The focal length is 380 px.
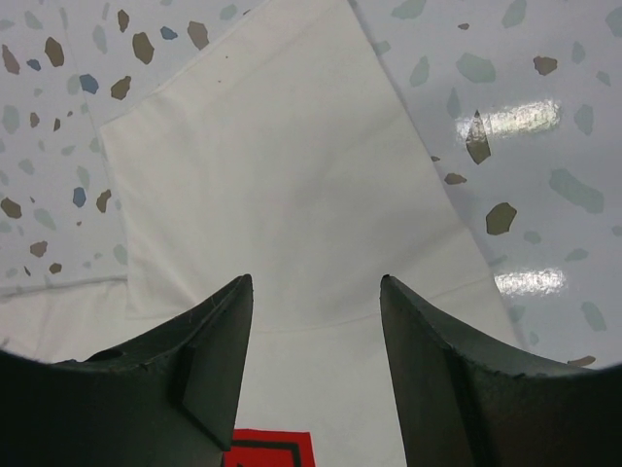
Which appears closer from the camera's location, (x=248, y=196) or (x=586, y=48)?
(x=586, y=48)

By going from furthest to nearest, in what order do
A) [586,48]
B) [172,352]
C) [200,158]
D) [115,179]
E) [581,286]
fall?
[115,179], [200,158], [581,286], [586,48], [172,352]

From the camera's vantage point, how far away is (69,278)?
30.3 cm

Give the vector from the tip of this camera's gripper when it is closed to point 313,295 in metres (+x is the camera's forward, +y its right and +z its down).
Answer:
(0.101, -0.002, 0.018)

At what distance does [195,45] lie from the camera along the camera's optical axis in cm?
23.0

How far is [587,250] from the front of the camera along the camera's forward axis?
202 millimetres

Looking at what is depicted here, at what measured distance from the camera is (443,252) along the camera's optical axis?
22.2cm

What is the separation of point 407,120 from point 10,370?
0.673ft

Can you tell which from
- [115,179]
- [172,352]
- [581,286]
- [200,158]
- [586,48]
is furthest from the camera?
[115,179]

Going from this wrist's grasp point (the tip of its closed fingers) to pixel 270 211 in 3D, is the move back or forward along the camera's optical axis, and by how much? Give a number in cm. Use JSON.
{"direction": "forward", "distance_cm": 9.4}

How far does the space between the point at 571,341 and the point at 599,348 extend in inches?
0.56

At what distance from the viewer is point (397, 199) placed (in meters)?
0.221

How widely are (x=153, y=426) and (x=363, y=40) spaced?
0.206m

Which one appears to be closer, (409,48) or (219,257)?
(409,48)

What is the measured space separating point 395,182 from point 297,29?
10.2 cm

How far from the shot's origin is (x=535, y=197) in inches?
7.97

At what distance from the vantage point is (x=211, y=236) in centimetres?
25.9

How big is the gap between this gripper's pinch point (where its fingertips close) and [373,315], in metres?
0.105

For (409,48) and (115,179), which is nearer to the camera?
(409,48)

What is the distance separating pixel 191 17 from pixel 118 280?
0.192m

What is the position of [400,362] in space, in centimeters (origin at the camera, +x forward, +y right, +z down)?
(11.2, 2.4, 3.6)

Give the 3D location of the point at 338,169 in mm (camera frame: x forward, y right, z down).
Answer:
(226, 12, -41)

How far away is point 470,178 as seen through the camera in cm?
20.9

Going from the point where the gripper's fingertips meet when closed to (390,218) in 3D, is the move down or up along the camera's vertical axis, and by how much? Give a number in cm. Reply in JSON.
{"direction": "up", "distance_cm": 3.0}

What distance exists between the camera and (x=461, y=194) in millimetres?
212

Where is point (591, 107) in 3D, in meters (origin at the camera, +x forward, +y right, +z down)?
(0.186, 0.135, -0.065)

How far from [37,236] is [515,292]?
348 mm
